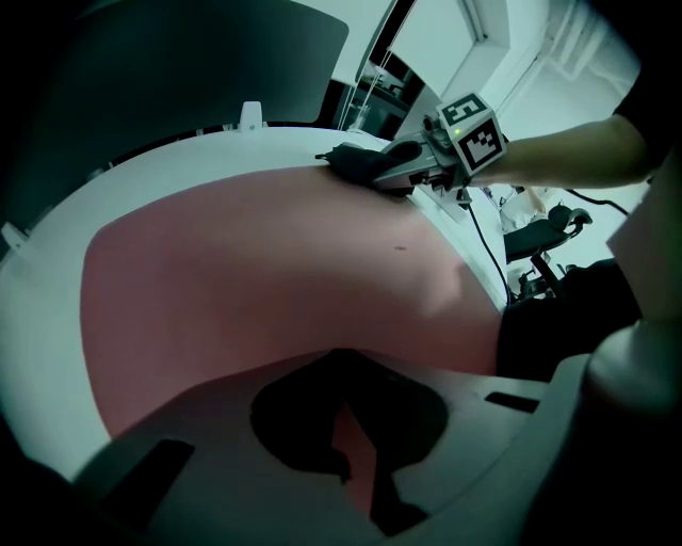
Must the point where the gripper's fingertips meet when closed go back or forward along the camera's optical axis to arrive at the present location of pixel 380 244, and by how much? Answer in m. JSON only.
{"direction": "forward", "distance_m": 0.062}

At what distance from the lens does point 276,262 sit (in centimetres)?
12.0

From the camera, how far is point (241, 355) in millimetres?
82

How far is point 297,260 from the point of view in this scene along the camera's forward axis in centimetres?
12.8

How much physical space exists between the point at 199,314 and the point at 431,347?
18.4 cm

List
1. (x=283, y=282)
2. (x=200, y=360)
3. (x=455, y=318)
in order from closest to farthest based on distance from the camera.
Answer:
1. (x=200, y=360)
2. (x=283, y=282)
3. (x=455, y=318)

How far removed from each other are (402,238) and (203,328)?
215 millimetres

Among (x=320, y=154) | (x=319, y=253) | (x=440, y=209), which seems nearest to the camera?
(x=319, y=253)

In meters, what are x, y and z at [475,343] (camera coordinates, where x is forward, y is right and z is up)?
(0.151, 0.164, -0.086)

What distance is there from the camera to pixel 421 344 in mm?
127

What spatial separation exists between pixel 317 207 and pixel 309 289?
0.10 m

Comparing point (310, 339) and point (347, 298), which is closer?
point (310, 339)

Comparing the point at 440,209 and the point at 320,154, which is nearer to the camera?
the point at 320,154

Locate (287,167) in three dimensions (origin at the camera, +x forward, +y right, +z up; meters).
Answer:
(0.193, -0.072, 0.145)

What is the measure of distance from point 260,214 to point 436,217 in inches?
11.97

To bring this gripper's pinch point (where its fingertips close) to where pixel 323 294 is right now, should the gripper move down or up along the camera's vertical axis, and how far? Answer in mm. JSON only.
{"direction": "up", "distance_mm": 37}

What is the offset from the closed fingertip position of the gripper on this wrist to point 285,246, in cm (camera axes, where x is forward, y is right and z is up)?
(2.0, -5.4, 7.5)

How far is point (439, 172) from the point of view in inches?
6.86

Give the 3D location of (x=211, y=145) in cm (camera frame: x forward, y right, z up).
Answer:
(17.3, -20.3, 20.2)

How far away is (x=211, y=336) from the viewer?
8.0 centimetres

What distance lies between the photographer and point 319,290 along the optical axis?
0.397 feet

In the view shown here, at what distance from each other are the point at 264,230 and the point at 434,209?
32.4 cm

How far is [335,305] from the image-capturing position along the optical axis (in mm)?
119

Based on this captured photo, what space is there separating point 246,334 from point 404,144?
0.31 m

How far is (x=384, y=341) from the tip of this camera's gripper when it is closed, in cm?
2.8

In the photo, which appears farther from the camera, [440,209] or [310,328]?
[440,209]

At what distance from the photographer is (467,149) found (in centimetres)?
13.0
